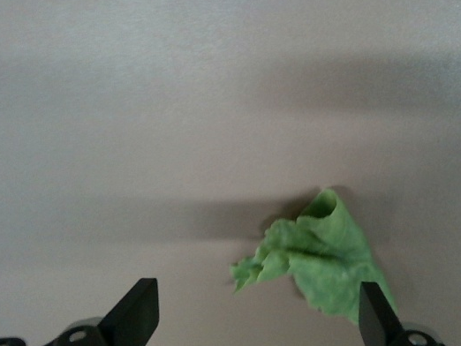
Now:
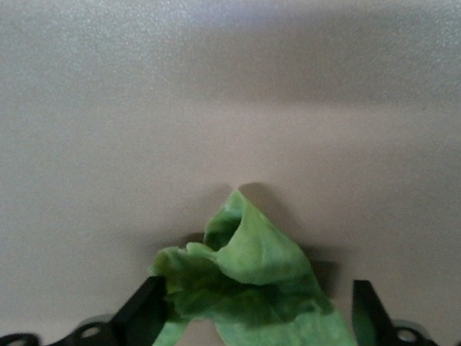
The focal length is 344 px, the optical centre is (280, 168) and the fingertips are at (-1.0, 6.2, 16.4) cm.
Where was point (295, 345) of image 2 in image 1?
[350, 297]
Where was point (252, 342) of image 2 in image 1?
[324, 289]
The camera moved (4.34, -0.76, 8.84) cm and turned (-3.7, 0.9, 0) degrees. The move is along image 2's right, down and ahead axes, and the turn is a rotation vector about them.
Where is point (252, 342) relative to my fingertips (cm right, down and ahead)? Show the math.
In image 1: (324, 289)
Lens distortion: small
Corrected for the turn = (324, 289) rotated by (3.7, -0.9, 0) degrees = (318, 264)
Shift in y = 264 - 342 = -78 px
Pixels from centre = 264 - 168 = 96 px
Depth = (focal length * move down - pixels from centre * move ahead) / shift = (344 * (-0.76) - 96 * 8.84) / (-78) = (-261.44 - 848.64) / (-78) = -1110.08 / (-78) = 14.2 cm
Right of the camera = (x - centre x) * depth / focal length = (252 - 280) * 14.2 / 344 = -1.2 cm
Down from the camera = (y - centre y) * depth / focal length = (342 - 168) * 14.2 / 344 = 7.2 cm
Offset = (right, down, depth) - fingertips = (-1.2, 7.2, 14.2) - (-1.0, 6.2, 16.4) = (-0.2, 1.0, -2.2) cm
Would closing now pinch that exact spot? yes
